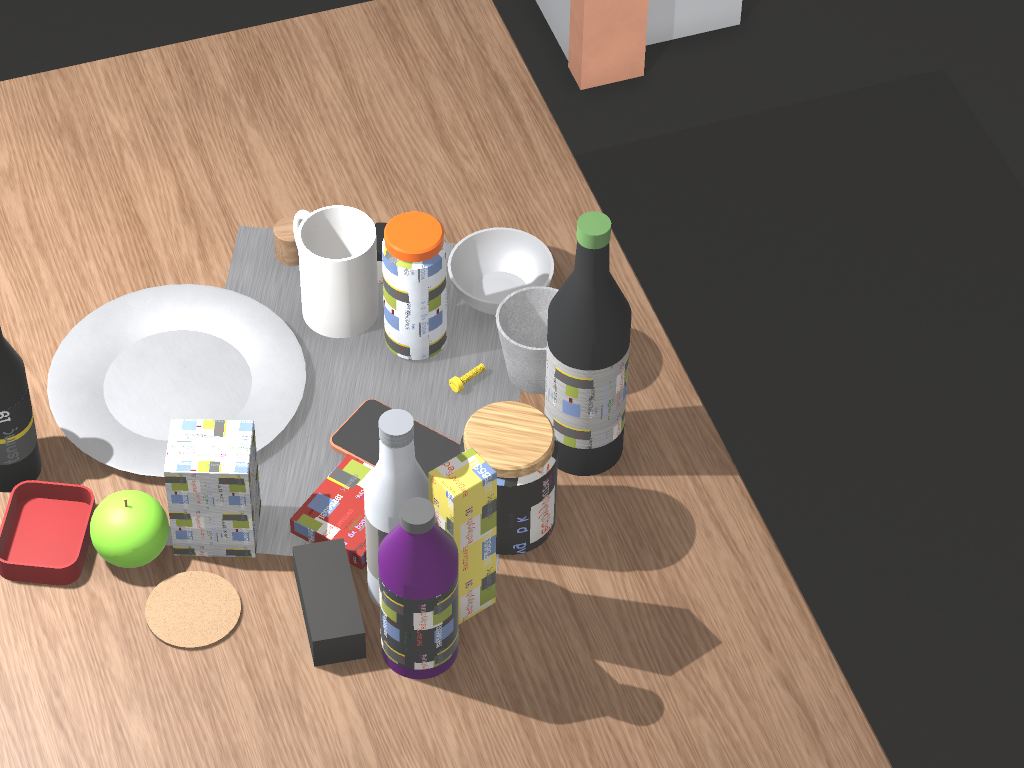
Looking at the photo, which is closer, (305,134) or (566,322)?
(566,322)

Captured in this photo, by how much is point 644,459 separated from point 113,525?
20.03 inches

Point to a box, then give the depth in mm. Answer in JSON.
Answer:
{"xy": [469, 525], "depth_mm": 2435}

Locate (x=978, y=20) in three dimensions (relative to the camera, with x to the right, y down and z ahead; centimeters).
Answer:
(73.9, -57.6, 443.1)

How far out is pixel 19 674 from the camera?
248.9 centimetres

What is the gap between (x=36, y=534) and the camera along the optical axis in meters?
2.591

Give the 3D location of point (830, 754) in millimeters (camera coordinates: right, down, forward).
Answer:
(278, 324, 2444)

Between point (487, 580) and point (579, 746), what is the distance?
17.6 cm

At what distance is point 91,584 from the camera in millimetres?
2557

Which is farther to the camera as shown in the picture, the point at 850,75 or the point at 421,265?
the point at 850,75

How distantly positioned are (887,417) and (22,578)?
164.4 centimetres

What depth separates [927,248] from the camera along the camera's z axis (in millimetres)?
4095

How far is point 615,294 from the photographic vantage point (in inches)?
98.61

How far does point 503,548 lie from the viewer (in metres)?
2.570

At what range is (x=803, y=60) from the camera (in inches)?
171.79

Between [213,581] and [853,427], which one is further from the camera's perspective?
[853,427]

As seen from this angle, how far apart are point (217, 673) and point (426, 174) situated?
0.662 metres

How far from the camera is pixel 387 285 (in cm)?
267.7
